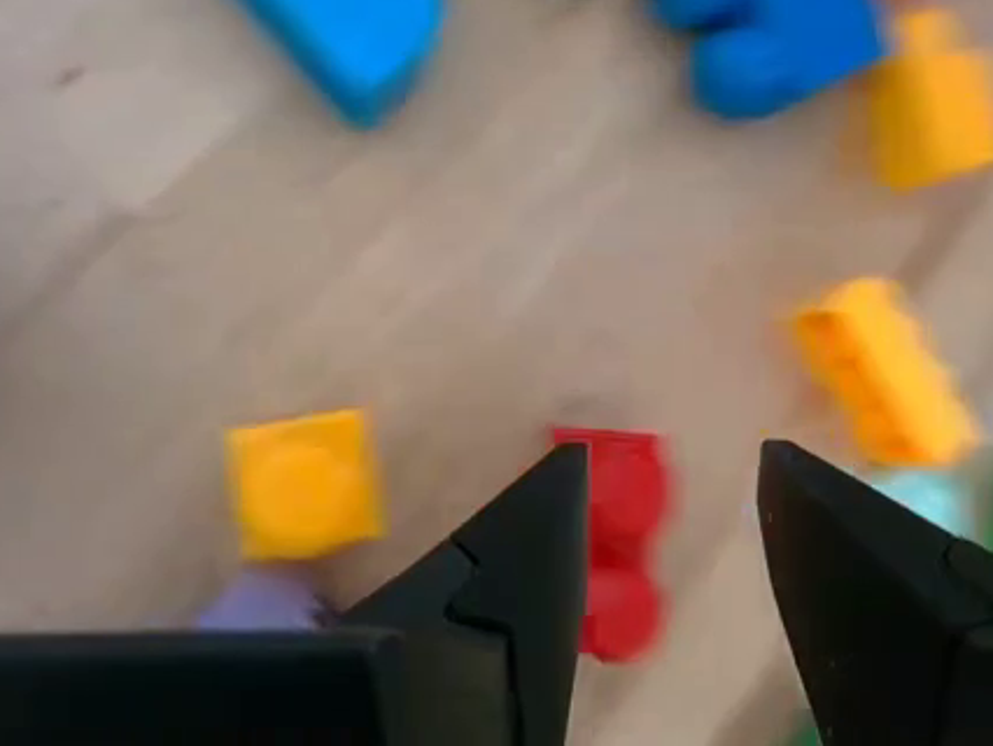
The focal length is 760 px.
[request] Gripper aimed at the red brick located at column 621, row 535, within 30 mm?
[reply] nope
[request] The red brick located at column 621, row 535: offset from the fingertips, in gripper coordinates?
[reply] left by 4 mm / down by 64 mm / forward by 75 mm
